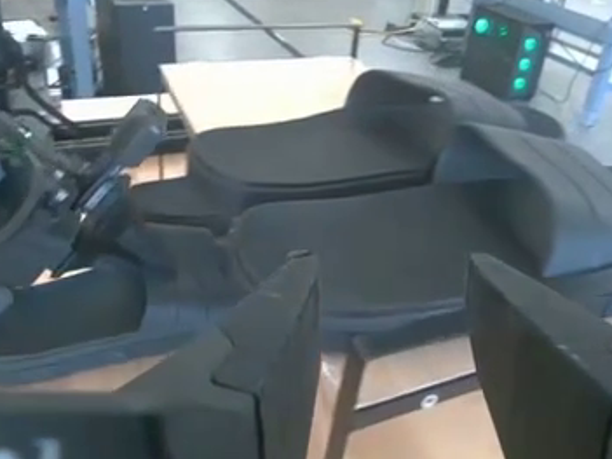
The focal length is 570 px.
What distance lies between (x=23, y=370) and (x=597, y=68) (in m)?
3.572

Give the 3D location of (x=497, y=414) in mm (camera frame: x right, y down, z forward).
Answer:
(30, 29, 89)

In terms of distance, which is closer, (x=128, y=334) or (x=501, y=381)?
(x=501, y=381)

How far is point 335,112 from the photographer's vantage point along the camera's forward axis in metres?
0.385

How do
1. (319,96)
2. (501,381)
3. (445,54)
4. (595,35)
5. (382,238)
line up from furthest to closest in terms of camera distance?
1. (445,54)
2. (595,35)
3. (319,96)
4. (382,238)
5. (501,381)

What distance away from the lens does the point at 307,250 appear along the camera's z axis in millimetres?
243

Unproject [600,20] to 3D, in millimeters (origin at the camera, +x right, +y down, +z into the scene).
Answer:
(1758, -1245, 3204)

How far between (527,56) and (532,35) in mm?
129

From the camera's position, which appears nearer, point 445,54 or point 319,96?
point 319,96

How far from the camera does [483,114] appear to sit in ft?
1.057

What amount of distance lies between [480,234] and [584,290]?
5.3 centimetres

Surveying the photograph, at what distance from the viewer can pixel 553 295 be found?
3.42 inches

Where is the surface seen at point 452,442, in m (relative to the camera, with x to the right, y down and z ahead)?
(0.099, 0.143, 0.383)

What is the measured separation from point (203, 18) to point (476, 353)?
4182mm

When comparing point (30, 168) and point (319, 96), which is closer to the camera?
point (30, 168)

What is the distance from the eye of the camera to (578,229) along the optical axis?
237 mm

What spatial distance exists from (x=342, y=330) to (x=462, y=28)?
4167 mm

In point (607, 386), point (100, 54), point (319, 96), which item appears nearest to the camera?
point (607, 386)

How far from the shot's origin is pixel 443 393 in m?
0.231

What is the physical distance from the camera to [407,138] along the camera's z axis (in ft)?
1.160

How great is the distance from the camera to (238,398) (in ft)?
0.206

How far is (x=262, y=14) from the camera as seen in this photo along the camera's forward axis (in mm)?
4125

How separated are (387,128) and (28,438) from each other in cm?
35.0
